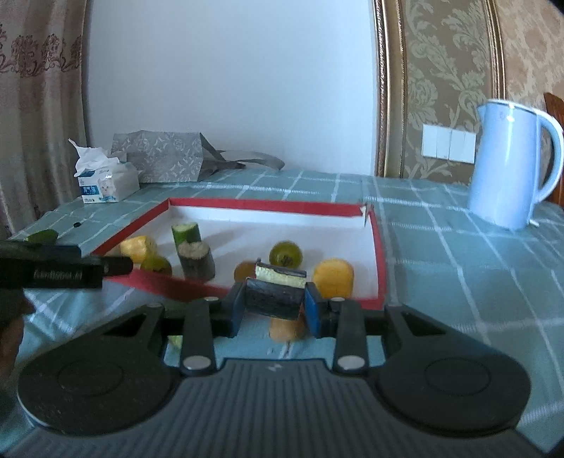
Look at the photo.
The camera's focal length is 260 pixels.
How much distance lies between pixel (105, 147) and pixel (225, 126), point to point (inches)?
25.3 inches
How much distance lies between pixel (151, 135) and pixel (58, 128), point to point (inches)?
27.9 inches
How much distance lies between pixel (226, 104) and pixel (474, 102), point to point (inches)?
30.6 inches
What's the camera-distance offset of pixel (105, 147) beyond pixel (204, 15) (inches)?
12.8 inches
Pixel (226, 104) vs pixel (474, 102): how much deeper into the scene is the first (inches)?
11.2 inches
Tell me how far into the scene pixel (58, 128) sits, measured from the camera. Use inches.
31.6 inches
Depth of pixel (151, 135) from the viewer (inches)?
22.8 inches
